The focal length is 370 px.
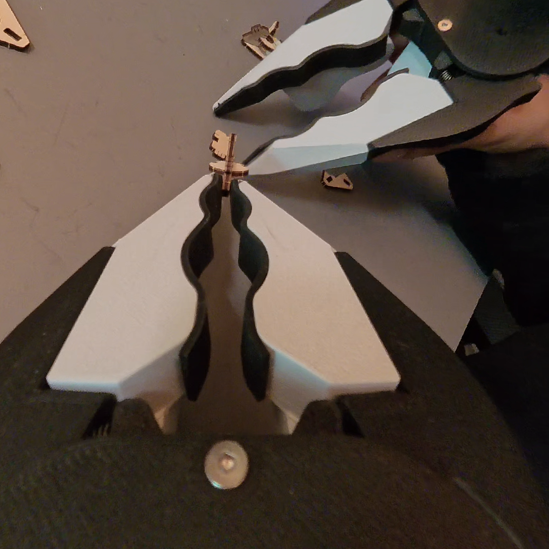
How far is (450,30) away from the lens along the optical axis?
159mm

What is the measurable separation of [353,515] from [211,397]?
0.108 metres

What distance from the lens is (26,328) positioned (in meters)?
0.071

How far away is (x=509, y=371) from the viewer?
11.38 inches

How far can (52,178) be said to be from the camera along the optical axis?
0.128m

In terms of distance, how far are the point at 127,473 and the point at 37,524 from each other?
0.036 feet

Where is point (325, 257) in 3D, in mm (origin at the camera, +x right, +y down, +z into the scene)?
(12, -6, 95)

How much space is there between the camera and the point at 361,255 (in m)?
0.244

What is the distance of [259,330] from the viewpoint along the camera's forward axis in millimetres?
77

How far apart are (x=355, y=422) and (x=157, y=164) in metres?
0.137

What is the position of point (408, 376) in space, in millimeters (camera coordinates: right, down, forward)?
(23, 17, 73)

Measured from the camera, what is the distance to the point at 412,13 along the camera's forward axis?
166 mm

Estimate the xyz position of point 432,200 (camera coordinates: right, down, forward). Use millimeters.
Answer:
(136, -69, 333)

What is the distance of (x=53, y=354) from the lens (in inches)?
2.67

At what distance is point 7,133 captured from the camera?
120 mm
